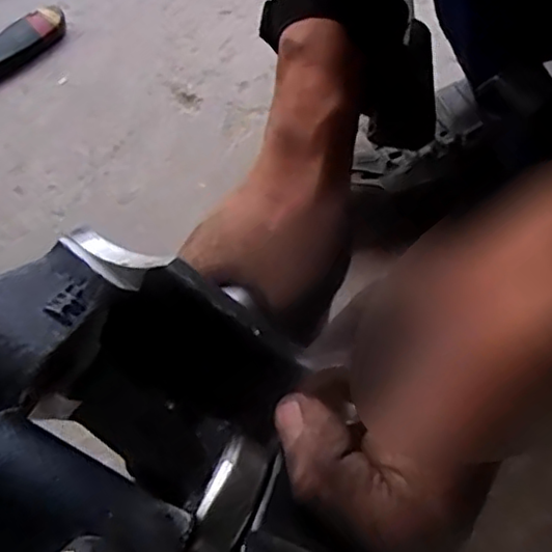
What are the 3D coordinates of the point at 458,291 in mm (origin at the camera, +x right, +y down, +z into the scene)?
(64, 5, 236)

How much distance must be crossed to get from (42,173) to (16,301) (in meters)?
0.317

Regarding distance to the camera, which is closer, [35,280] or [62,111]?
[35,280]

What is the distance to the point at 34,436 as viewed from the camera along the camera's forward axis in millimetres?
190

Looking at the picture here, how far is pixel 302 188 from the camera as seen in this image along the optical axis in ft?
0.963

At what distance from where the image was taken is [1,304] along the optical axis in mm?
211

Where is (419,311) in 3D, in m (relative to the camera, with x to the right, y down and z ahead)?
(0.051, 0.012, 0.240)

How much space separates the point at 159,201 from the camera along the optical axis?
1.626 feet

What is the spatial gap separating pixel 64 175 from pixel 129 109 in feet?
0.286

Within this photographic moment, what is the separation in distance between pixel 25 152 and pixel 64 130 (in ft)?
0.120

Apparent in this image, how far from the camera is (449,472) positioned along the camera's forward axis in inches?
8.64

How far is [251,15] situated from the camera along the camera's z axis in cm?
63.2

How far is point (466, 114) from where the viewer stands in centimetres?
45.5

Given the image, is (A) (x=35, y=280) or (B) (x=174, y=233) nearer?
(A) (x=35, y=280)

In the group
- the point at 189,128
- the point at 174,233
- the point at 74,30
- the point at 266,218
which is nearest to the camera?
the point at 266,218

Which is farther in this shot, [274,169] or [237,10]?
[237,10]

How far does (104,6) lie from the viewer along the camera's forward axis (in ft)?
2.069

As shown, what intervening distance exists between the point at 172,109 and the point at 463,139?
9.61 inches

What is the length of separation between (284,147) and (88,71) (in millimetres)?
347

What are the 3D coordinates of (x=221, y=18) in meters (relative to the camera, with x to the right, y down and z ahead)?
(-0.054, -0.253, 0.628)

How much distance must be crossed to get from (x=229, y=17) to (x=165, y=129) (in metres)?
0.167

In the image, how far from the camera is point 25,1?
62.8cm

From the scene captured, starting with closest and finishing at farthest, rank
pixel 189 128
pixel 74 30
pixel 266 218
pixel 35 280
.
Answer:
1. pixel 35 280
2. pixel 266 218
3. pixel 189 128
4. pixel 74 30
